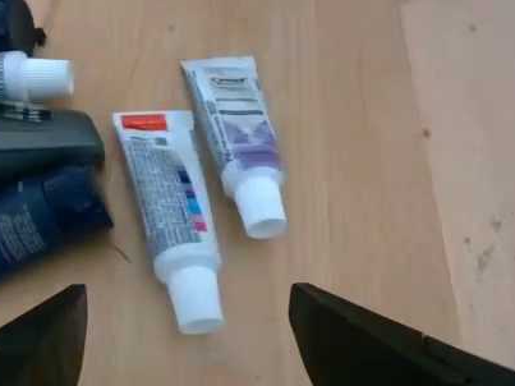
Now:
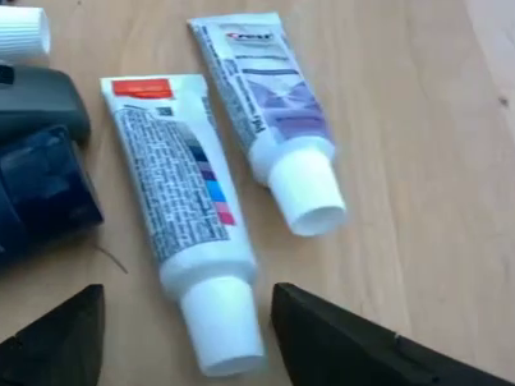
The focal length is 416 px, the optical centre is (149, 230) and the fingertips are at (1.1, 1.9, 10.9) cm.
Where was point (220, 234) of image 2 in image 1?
[195, 237]
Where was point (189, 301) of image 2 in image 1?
[171, 284]
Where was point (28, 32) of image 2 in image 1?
[58, 80]
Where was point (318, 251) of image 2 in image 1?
[270, 249]
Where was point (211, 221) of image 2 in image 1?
[190, 228]
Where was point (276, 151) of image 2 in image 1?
[239, 177]
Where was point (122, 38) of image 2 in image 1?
[129, 77]
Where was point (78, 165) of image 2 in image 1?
[97, 187]
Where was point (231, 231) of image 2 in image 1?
[203, 236]
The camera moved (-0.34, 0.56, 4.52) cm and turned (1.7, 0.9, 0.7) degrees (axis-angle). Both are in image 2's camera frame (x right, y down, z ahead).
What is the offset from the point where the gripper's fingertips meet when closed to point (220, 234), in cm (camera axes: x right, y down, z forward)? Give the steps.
Match in image 1: (195, 237)
Lens distortion: small
With the camera's turn undone = (195, 237) rotated by (-1.7, -0.9, -0.7) degrees = (189, 249)
Disparity in x = 189 − 220 = -31 px
Pixels from centre = 189 − 149 = 40 px
Depth = (focal length × move right − pixels from centre × move ahead) / disparity = (416 × (-0.34) − 40 × 4.52) / (-31) = (-141.44 − 180.8) / (-31) = -322.24 / (-31) = 10.4 cm
Right of the camera = (x − centre x) × depth / focal length = (220 − 149) × 10.4 / 416 = 1.8 cm
Down from the camera = (y − centre y) × depth / focal length = (234 − 230) × 10.4 / 416 = 0.1 cm
From the fingertips = (right, down, depth) − fingertips = (1.8, 0.1, 10.4) − (1.1, 1.9, 10.9) = (0.7, -1.8, -0.5) cm
Would the fingertips close on that exact spot? no
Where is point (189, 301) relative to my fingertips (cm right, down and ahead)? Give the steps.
Match in image 1: (171, 284)
Lens distortion: small
With the camera's turn undone = (171, 284) rotated by (-1.7, -0.9, -0.7) degrees = (165, 296)
Disparity in x = 165 − 189 = -24 px
Pixels from centre = 165 − 149 = 16 px
Depth = (focal length × move right − pixels from centre × move ahead) / disparity = (416 × (-0.34) − 16 × 4.52) / (-24) = (-141.44 − 72.32) / (-24) = -213.76 / (-24) = 8.9 cm
Right of the camera = (x − centre x) × depth / focal length = (189 − 149) × 8.9 / 416 = 0.9 cm
Down from the camera = (y − centre y) × depth / focal length = (301 − 230) × 8.9 / 416 = 1.5 cm
From the fingertips = (right, down, depth) − fingertips = (0.9, 1.5, 8.9) − (1.1, 1.9, 10.9) = (-0.2, -0.4, -2.0) cm
Would the fingertips close on that exact spot? maybe
